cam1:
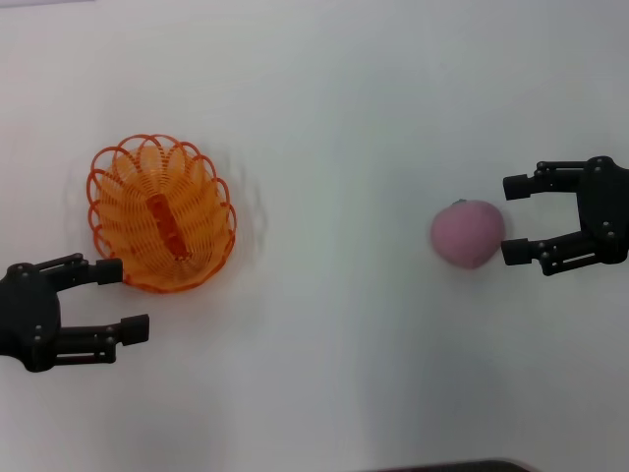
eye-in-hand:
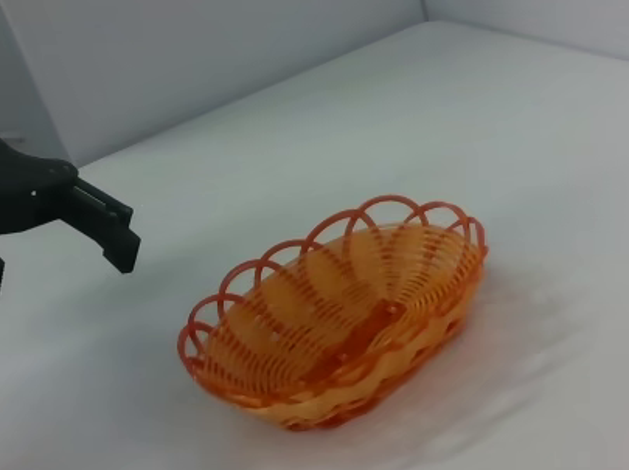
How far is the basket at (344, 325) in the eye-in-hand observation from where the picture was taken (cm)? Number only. 51.4
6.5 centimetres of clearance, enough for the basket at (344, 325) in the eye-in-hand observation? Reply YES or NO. NO
